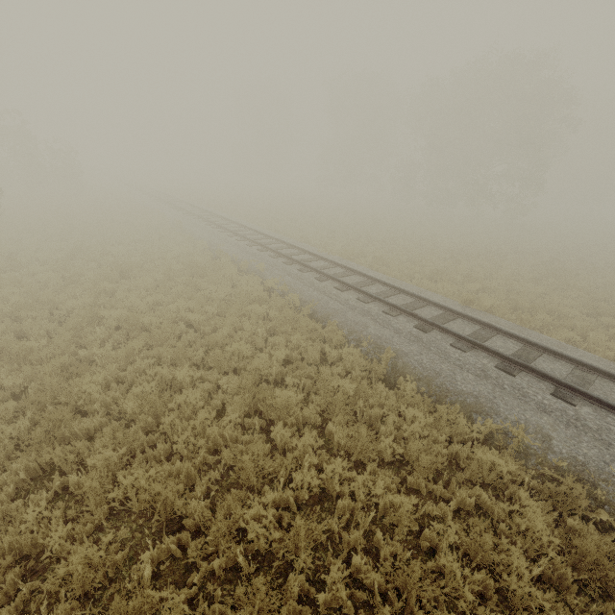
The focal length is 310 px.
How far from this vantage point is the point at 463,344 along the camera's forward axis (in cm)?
868

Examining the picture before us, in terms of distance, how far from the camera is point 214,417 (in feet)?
21.5

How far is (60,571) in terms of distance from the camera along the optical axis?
11.6 ft

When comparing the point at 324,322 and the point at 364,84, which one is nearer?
the point at 324,322

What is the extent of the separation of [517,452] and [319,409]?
13.0 ft

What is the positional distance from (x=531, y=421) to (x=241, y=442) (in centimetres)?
597

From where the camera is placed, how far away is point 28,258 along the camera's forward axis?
13078mm

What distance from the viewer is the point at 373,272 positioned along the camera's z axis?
14.9 meters

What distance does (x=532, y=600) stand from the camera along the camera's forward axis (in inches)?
156

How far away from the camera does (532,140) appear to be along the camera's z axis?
28.4m

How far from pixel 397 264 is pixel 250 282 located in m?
8.58

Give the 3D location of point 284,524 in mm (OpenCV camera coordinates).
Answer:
(-303, 2904, 4121)

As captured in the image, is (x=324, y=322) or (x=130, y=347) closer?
(x=130, y=347)

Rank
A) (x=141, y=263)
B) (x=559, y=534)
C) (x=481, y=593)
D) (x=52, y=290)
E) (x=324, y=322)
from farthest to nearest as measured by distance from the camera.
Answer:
(x=141, y=263)
(x=52, y=290)
(x=324, y=322)
(x=559, y=534)
(x=481, y=593)

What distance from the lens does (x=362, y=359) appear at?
816cm

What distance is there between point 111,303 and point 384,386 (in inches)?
358

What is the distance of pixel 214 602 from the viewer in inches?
151

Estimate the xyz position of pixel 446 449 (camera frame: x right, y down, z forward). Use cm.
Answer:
(262, 268, 580)

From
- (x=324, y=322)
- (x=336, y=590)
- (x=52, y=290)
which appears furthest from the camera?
(x=52, y=290)

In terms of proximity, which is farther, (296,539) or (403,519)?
(403,519)
